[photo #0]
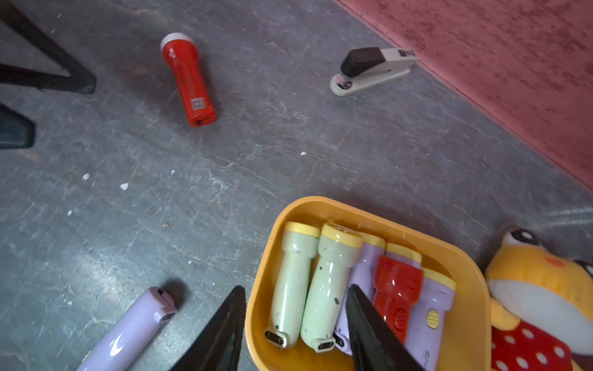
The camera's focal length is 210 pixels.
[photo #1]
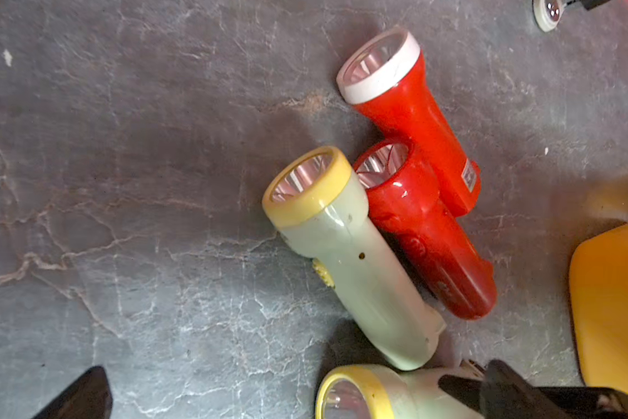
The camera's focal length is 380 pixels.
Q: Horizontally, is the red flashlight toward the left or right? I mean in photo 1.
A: Right
